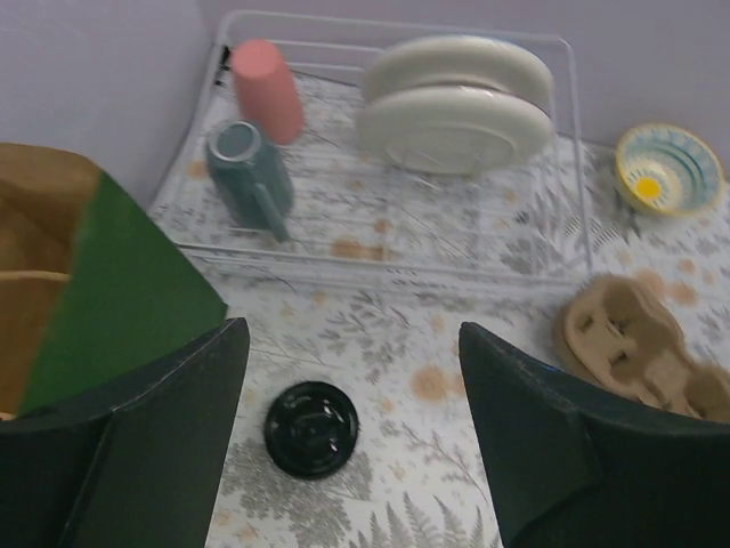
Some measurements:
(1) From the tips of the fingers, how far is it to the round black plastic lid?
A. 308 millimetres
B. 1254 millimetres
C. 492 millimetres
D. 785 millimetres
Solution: A
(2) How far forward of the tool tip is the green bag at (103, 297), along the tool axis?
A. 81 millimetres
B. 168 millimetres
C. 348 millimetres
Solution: A
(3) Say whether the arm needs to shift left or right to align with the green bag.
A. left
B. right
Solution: A
